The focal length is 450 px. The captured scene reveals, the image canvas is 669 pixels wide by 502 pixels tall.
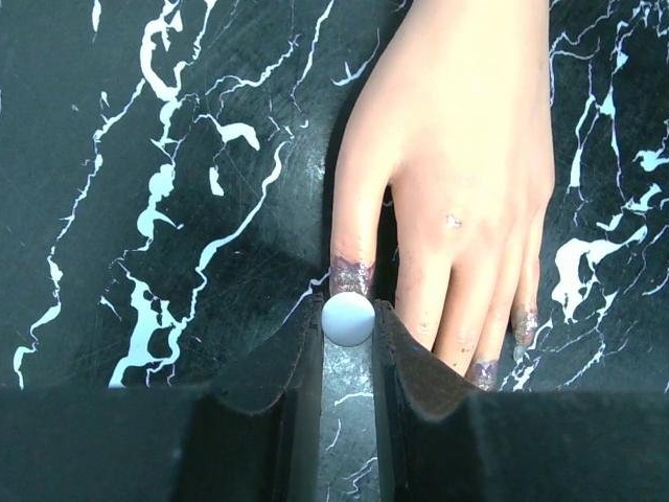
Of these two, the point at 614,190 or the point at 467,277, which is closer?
the point at 467,277

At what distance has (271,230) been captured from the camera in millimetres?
181

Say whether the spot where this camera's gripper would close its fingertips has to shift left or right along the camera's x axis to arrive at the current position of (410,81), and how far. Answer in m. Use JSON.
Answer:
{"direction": "right", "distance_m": 0.020}

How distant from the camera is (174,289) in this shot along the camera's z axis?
179 millimetres

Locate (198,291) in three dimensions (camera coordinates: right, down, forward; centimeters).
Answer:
(-5.4, 1.6, 18.1)

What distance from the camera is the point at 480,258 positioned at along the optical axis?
0.526 feet

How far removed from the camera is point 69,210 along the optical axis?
17.0 centimetres

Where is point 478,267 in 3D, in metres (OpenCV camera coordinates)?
(0.052, 0.006, 0.162)

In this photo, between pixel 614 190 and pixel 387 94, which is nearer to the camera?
pixel 387 94

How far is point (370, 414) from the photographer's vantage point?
200 millimetres

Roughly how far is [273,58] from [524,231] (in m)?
0.12

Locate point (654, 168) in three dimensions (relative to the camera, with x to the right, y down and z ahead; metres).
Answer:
(0.148, -0.038, 0.201)

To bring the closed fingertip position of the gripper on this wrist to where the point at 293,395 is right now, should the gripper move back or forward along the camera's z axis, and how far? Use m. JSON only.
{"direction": "back", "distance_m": 0.078}

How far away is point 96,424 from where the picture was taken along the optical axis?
33 mm

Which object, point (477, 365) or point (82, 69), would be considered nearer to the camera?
point (82, 69)

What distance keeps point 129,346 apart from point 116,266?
0.106ft

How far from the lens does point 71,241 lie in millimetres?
171

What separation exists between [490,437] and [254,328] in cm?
16.2

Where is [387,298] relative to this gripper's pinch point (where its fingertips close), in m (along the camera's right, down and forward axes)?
(0.018, 0.001, 0.044)

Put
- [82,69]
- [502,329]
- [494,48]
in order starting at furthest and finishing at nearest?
[502,329], [82,69], [494,48]

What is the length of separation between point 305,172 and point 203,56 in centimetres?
5.6

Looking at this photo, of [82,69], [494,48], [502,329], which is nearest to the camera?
[494,48]

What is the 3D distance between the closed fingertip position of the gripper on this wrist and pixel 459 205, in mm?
51

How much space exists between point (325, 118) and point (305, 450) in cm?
13.4

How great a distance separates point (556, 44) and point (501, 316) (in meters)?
0.12

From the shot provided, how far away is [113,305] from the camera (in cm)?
17.7

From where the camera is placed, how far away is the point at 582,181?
0.644 feet
